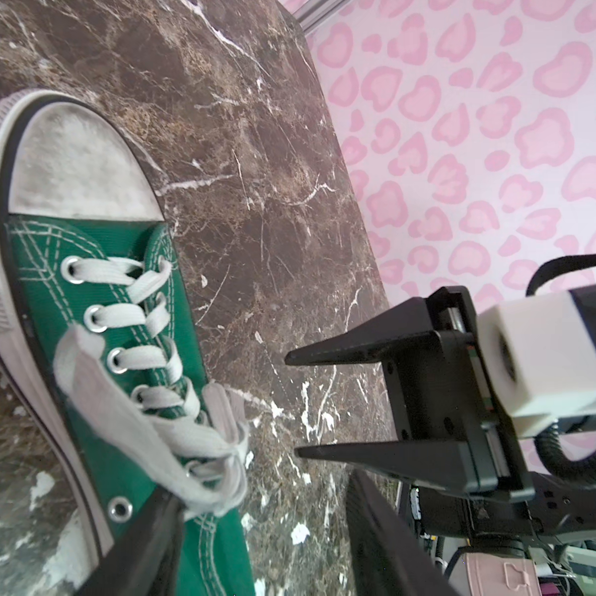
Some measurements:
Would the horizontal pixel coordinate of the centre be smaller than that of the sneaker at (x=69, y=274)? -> no
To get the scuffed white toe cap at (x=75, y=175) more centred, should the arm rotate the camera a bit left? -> yes
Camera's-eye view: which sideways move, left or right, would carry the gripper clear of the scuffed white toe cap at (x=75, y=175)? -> right
